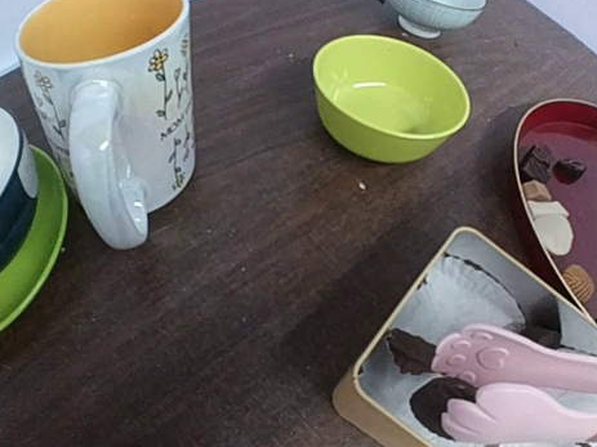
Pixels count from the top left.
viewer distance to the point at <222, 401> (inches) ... 8.1
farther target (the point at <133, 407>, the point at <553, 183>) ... point at <553, 183>
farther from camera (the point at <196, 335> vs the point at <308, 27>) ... point at <308, 27>
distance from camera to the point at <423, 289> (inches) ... 9.7
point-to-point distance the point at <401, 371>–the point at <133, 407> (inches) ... 5.6
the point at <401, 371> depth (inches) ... 8.4
